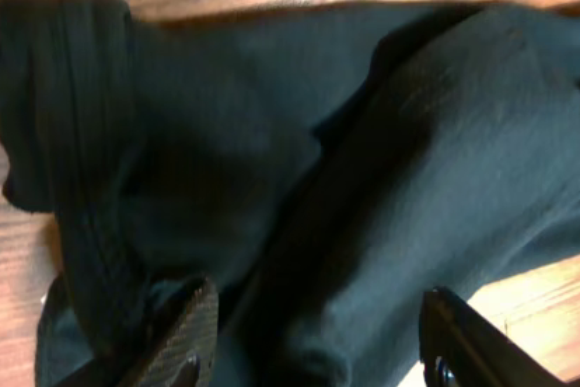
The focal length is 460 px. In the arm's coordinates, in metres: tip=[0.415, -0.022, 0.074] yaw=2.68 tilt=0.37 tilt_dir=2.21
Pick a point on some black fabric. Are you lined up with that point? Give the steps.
Black fabric: at (343, 156)
Spot straight below the gripper: (261, 153)
Offset right in the picture ≈ 0.026 m
Offset up in the picture ≈ -0.006 m
Picture right, in the arm's axes = (cos(yaw), sin(yaw)) = (cos(2.68), sin(2.68)) = (-0.895, 0.445)
Picture up, in the arm's axes = (-sin(yaw), cos(yaw)) = (-0.445, -0.895)
Move = offset right × picture right + offset up × picture up = 0.026 × (-0.895, 0.445) + (-0.006) × (-0.445, -0.895) = (-0.021, 0.017) m
New position = tip + move = (0.415, -0.022) + (-0.021, 0.017) = (0.394, -0.005) m
Distance to move = √((-0.021)² + 0.017²) = 0.027 m
Lined up (within 0.02 m)? 0.027 ≥ 0.02, so no
